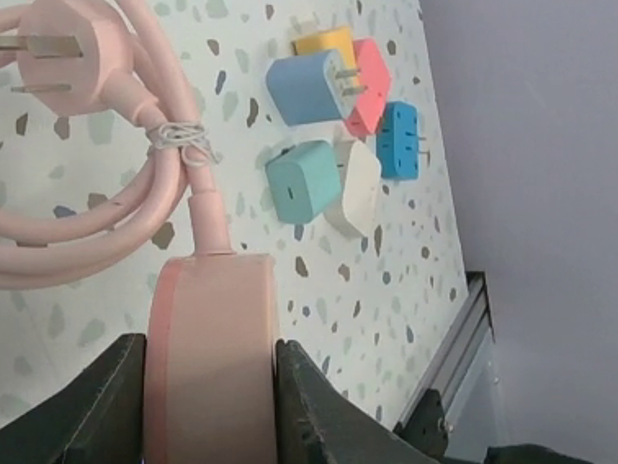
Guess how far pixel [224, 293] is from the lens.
About 14 centimeters.
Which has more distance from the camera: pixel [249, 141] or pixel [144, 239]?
Pixel [249, 141].
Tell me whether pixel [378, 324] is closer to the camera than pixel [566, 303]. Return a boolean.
True
